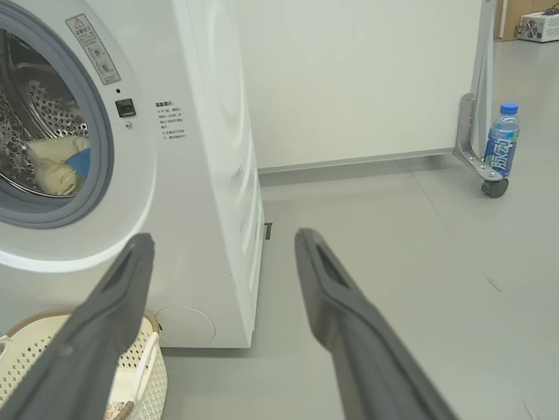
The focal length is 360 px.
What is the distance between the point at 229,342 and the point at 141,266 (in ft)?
1.886

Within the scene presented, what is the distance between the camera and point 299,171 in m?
1.279

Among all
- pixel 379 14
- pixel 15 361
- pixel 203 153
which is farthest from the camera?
pixel 379 14

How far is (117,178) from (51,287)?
0.265 m

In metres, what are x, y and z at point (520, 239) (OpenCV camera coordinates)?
(0.526, 0.064, 0.867)

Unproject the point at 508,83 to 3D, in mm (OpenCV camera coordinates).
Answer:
(1091, -612, 1838)

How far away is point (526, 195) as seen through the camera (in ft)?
3.320

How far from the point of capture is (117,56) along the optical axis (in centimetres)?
37.9

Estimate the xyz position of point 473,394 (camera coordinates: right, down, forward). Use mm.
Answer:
(283, 271, 577)

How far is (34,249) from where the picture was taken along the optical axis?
54.7 cm

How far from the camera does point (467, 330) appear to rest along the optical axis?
674 mm

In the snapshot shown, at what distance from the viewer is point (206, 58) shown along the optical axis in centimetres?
44.5

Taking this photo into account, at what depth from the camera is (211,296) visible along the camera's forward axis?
560mm

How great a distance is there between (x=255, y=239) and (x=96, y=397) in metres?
0.710

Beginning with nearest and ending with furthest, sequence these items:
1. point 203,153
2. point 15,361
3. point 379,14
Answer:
point 203,153, point 15,361, point 379,14

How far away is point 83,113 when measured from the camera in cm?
41.0

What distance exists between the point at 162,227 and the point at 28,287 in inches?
12.08

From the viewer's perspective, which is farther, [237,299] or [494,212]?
[494,212]

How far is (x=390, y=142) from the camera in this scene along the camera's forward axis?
3.686 ft

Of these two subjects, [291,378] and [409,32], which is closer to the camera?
[291,378]

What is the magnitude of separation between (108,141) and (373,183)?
34.53 inches

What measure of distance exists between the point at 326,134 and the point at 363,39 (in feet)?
0.898

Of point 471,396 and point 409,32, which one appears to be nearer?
point 471,396
